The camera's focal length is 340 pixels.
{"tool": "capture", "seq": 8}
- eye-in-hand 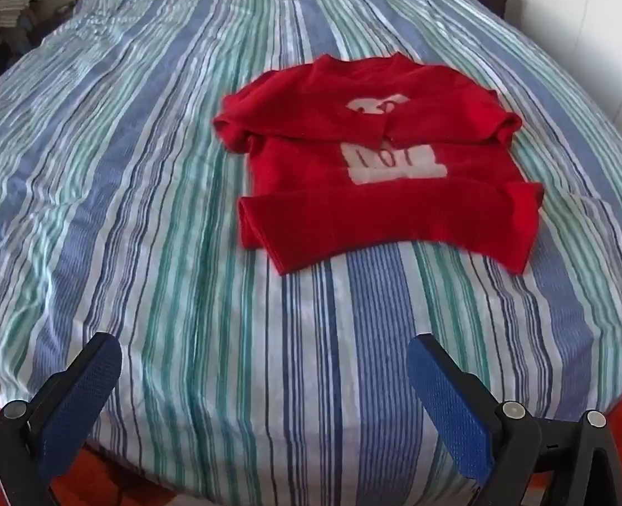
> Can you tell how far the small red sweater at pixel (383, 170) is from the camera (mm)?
It's 379 millimeters away.
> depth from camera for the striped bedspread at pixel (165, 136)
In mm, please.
I'd estimate 434 millimeters.
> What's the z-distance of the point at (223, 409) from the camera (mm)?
Estimated at 255 millimeters.
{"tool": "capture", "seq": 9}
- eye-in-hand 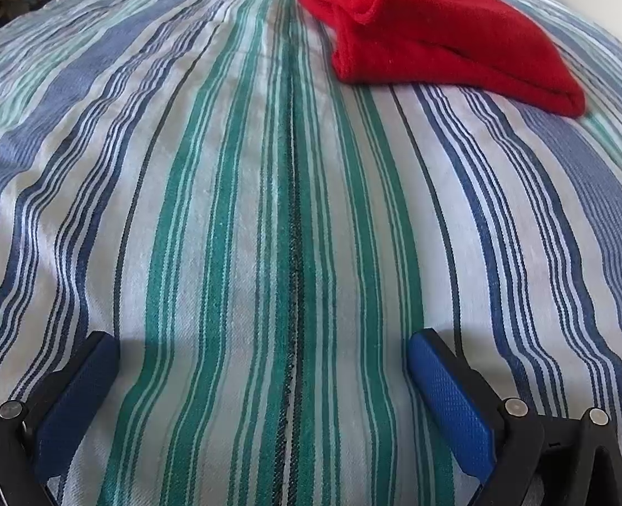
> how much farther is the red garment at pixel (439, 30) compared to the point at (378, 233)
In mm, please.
by 46 millimeters
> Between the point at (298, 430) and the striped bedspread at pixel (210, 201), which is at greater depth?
That would be the striped bedspread at pixel (210, 201).
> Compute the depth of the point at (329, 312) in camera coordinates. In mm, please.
92 millimeters.
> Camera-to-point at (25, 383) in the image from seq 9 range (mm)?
I'd estimate 70 millimeters.
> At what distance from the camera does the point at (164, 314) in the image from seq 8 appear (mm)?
About 292 millimeters from the camera.
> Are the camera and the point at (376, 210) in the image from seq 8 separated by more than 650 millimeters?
No
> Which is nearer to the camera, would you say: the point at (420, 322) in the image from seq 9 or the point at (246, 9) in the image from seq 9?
That's the point at (420, 322) in the image from seq 9.
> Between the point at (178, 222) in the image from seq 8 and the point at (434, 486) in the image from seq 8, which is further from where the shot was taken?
The point at (178, 222) in the image from seq 8 is deeper.
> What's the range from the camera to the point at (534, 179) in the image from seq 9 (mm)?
It's 125 millimeters away.
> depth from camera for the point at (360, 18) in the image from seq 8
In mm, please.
Around 678 millimeters.
